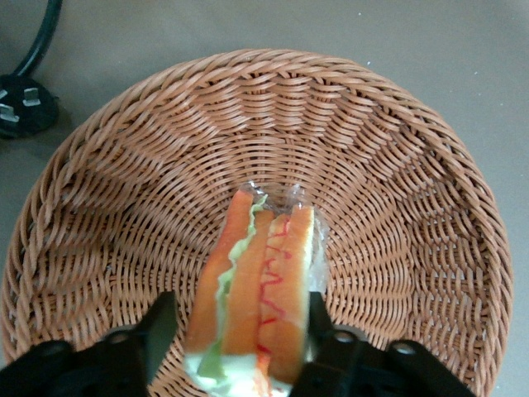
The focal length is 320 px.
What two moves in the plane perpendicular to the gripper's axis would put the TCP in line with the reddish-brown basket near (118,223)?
left: 3.3 in and up: 1.2 in
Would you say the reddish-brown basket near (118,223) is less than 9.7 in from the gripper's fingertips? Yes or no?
yes
